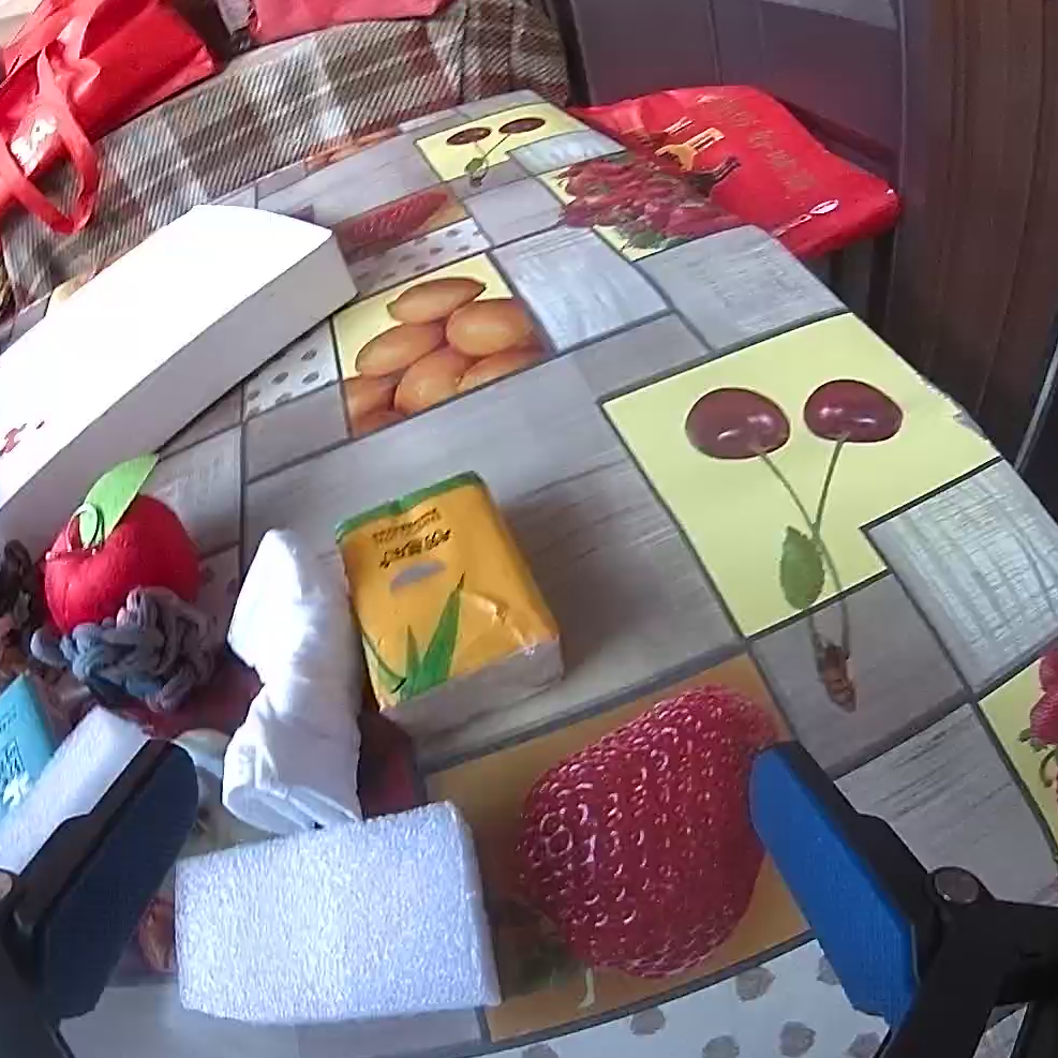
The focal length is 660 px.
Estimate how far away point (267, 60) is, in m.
0.568
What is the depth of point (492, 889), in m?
0.164
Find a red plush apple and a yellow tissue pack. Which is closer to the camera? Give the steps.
Red plush apple: at (145, 550), depth ≈ 22.7 cm
Yellow tissue pack: at (460, 638), depth ≈ 17.9 cm
Depths: 17.9 < 22.7
Answer: yellow tissue pack
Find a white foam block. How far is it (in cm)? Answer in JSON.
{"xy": [364, 918], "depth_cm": 14.8}
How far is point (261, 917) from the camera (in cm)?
15.3
